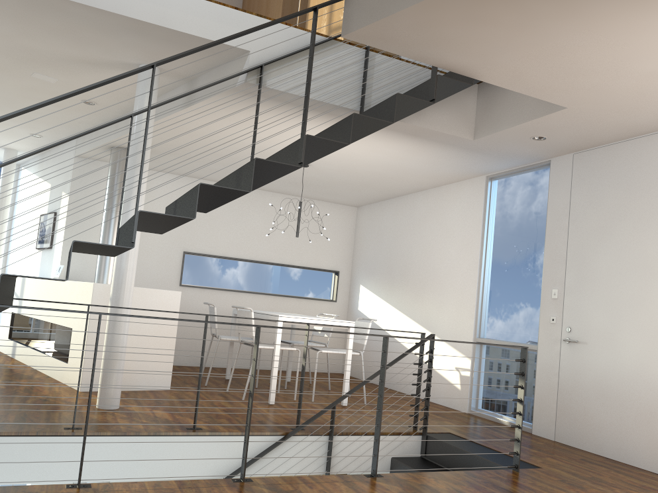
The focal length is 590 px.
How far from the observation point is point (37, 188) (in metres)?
7.40

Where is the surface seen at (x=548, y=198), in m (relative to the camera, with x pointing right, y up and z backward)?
(1.77, 0.39, -4.75)

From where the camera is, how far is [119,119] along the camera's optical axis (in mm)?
3388

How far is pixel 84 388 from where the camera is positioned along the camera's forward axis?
4.52 meters

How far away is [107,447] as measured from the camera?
330 centimetres

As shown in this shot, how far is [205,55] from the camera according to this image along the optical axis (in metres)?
3.93

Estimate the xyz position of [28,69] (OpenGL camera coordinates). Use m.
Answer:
(-2.29, 1.34, -4.52)

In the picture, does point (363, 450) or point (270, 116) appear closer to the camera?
point (363, 450)

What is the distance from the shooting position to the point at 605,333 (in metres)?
4.05

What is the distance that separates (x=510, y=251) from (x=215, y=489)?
3.51 metres

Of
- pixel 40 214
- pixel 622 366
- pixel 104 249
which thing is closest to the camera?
pixel 104 249

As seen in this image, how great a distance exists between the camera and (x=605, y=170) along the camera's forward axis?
4248 millimetres

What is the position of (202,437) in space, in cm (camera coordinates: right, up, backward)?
(-77, -115, -352)

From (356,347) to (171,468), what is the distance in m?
4.09

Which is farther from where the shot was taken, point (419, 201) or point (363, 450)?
point (419, 201)

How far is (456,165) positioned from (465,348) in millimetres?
1682

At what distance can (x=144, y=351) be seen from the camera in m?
4.84

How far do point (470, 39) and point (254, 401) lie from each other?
3255mm

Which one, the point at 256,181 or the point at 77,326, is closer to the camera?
the point at 256,181

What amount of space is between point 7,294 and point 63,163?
4361mm

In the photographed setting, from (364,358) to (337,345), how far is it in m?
0.60

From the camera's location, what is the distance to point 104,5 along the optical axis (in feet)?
11.3

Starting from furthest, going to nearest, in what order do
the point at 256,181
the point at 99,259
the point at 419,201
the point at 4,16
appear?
1. the point at 419,201
2. the point at 99,259
3. the point at 4,16
4. the point at 256,181
